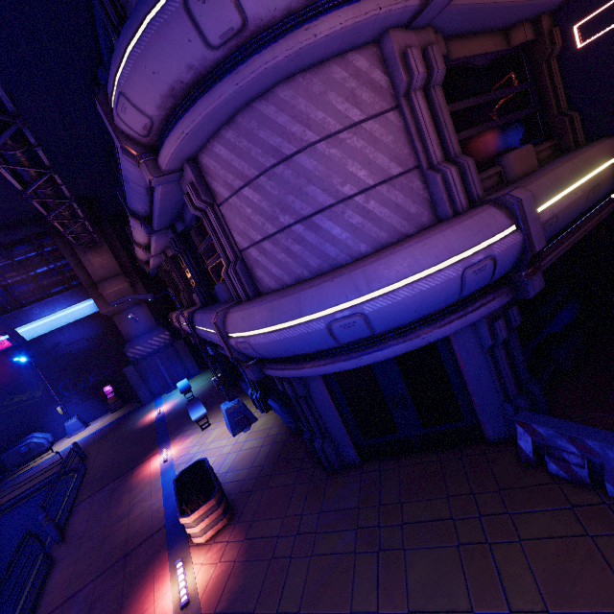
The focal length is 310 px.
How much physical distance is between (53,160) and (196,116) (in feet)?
41.1

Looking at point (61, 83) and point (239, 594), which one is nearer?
point (239, 594)

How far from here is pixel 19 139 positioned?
7.15 meters

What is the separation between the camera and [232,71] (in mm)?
4340

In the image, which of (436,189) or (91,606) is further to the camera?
(91,606)

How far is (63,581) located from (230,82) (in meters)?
12.1

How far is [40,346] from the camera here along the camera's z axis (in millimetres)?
20703

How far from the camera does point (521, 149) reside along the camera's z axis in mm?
6480

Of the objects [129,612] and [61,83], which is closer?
[129,612]

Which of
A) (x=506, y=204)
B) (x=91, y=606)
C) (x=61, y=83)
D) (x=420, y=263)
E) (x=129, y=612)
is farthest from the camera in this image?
(x=61, y=83)

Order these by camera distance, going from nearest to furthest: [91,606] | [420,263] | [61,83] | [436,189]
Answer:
[420,263], [436,189], [91,606], [61,83]

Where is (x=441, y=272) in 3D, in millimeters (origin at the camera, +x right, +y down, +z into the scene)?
(1959, -495, 4461)

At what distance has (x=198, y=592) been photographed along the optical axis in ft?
19.9

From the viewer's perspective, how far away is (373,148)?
503cm

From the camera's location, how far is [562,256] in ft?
26.1

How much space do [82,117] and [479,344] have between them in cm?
1480

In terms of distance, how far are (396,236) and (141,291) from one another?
19.9 metres

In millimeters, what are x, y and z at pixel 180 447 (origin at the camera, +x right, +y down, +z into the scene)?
(-5040, 5615, 12266)

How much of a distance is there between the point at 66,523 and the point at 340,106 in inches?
586

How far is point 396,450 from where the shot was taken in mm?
7156

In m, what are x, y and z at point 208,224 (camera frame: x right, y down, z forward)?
(-2.21, -1.84, 6.89)

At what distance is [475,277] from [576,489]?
3859 mm

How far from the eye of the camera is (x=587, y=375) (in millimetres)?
7008
